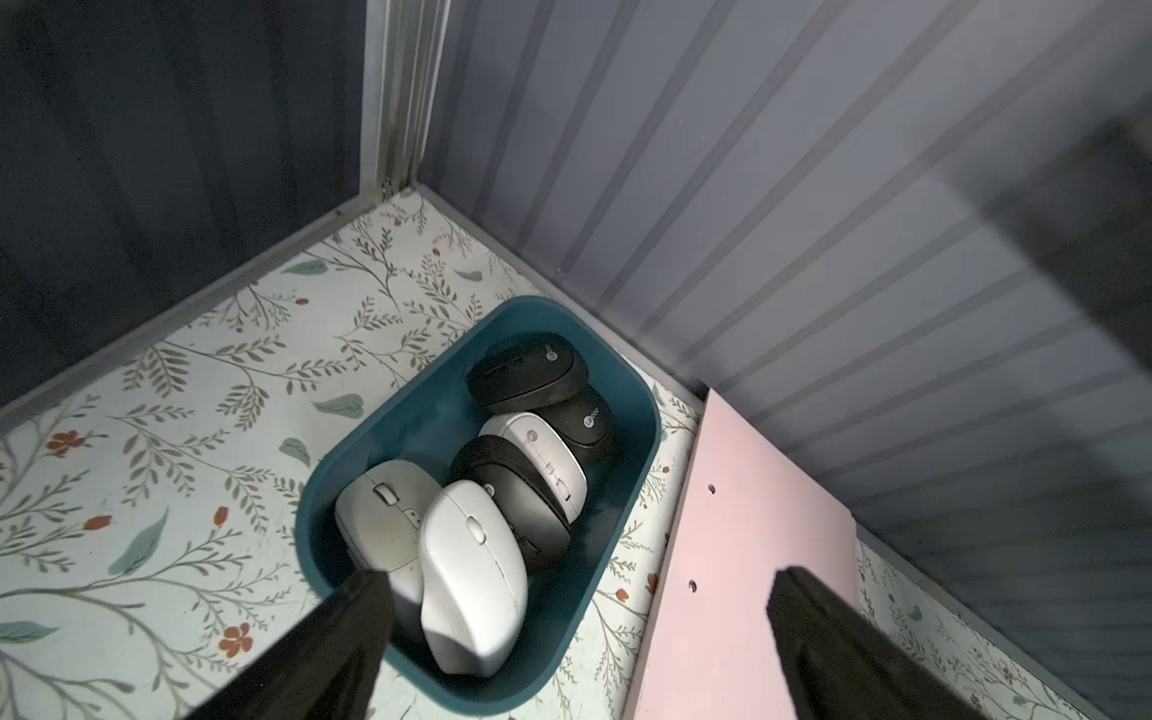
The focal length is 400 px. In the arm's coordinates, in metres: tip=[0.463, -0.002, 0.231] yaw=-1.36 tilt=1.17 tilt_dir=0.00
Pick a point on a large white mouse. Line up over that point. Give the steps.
Large white mouse: pixel (469, 562)
Spot straight below the gripper: (436, 646)
Offset right in the picture ≈ 0.006 m
Offset up in the picture ≈ 0.034 m
Picture right, in the arm's axes = (cos(yaw), sin(yaw)) = (cos(-1.36), sin(-1.36)) = (0.209, -0.978)
Picture up, in the arm's axes = (-sin(yaw), cos(yaw)) = (0.978, 0.209)
Move = offset right × picture right + offset up × picture up = 0.006 × (0.209, -0.978) + 0.034 × (0.978, 0.209) = (0.035, 0.001) m
Goal = tip + move = (0.463, -0.002) + (0.035, 0.001) = (0.498, -0.001) m
Length of the move = √(0.035² + 0.001²) = 0.035 m
Already lined up (within 0.02 m)? 0.035 ≥ 0.02, so no
